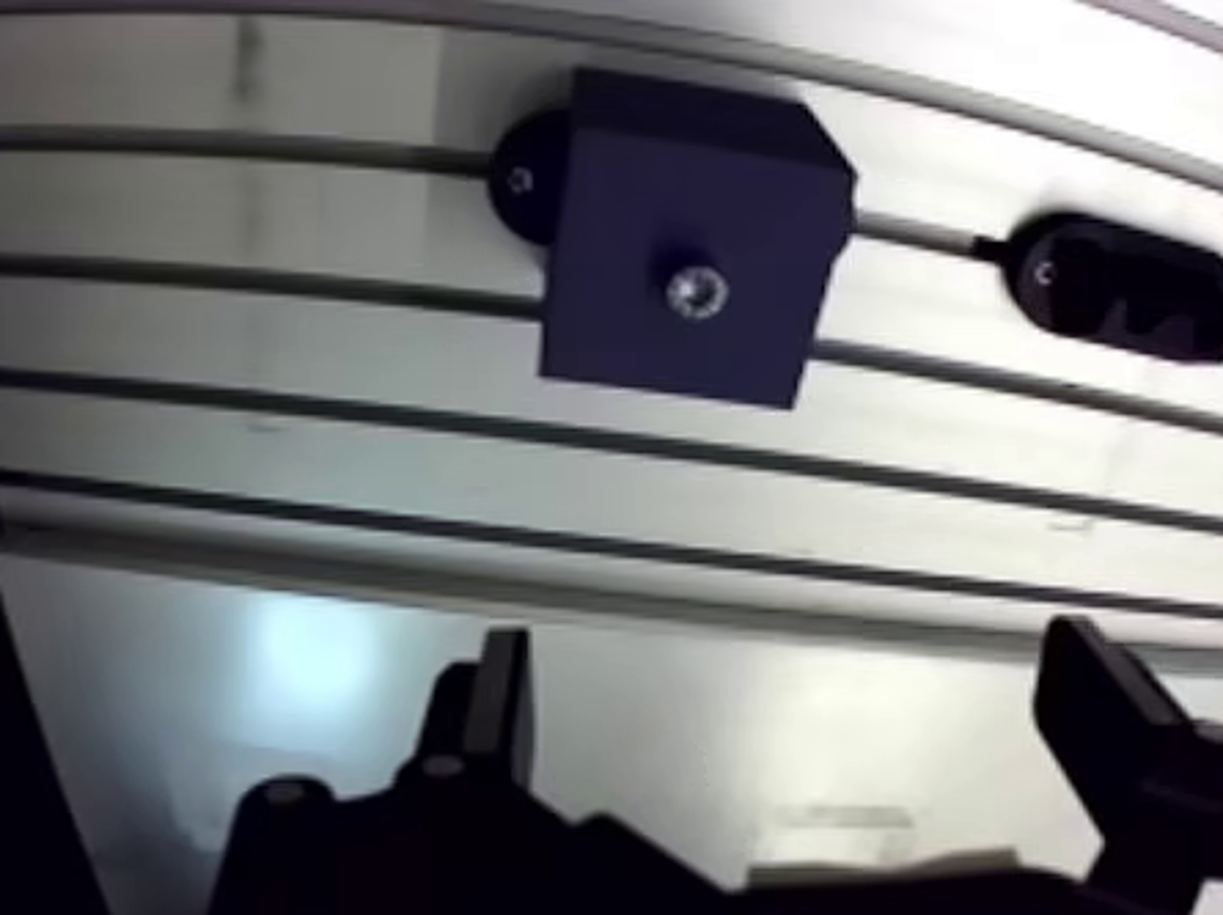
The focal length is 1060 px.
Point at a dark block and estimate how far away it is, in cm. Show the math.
Position in the image: (710, 177)
Edges: (560, 222), (832, 261)
Span in pixels = √((832 - 560)² + (261 - 222)²) = 275 px
True span ≈ 7.3 cm
Depth = focal length × true span / span in pixels = 1060 × 7.3 / 275 = 28.1 cm
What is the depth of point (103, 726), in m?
0.471
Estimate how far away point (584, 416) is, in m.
0.385
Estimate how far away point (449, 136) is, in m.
0.317
